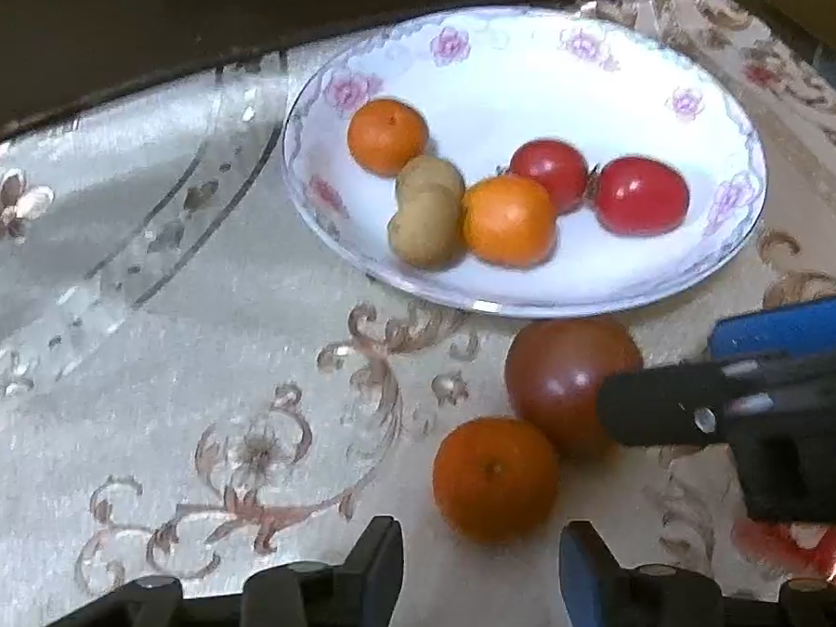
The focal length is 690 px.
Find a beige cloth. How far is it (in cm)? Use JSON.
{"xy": [13, 381], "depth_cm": 21.3}
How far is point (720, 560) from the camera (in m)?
0.196
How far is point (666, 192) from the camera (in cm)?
23.5
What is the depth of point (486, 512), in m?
0.182
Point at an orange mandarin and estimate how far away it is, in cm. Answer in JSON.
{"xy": [496, 478], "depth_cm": 18.2}
